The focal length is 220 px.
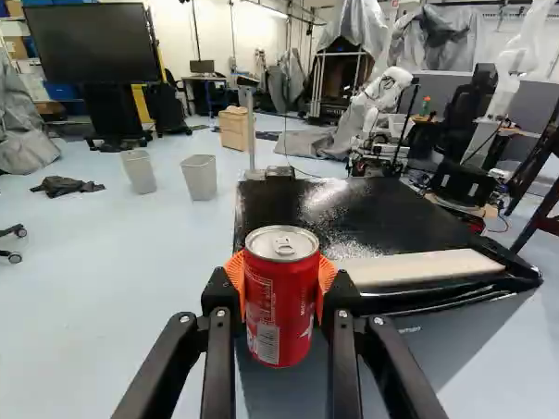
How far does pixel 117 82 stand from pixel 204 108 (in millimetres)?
3665

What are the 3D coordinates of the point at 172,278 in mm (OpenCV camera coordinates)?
(-652, 424, 1327)

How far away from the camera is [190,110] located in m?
6.80

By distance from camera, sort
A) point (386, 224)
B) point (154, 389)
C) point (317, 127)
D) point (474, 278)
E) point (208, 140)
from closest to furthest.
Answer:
point (154, 389) < point (474, 278) < point (386, 224) < point (208, 140) < point (317, 127)

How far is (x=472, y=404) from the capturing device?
777 millimetres

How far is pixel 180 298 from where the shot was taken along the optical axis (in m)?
1.20

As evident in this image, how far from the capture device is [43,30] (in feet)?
8.96

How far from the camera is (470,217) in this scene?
4.708 feet

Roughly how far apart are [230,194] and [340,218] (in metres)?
1.97

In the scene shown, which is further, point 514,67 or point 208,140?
point 208,140

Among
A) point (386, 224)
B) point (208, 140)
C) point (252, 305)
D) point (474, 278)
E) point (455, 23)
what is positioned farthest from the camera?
point (208, 140)

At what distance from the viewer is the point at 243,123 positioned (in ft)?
11.19

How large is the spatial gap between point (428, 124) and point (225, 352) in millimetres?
3068

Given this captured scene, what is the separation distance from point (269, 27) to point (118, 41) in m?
5.90

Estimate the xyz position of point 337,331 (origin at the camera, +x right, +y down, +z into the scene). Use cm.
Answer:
(3.1, 6.6, 11.4)

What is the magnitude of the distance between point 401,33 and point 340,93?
7.842 feet

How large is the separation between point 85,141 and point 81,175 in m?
1.90

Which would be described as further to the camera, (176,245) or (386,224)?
(176,245)

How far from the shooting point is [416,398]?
0.08 metres

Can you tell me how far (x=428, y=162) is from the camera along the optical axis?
2.62 meters

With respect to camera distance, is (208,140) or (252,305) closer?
(252,305)

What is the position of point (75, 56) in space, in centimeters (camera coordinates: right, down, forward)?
(-264.6, -197.7, 292.1)

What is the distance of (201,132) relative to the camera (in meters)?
4.87
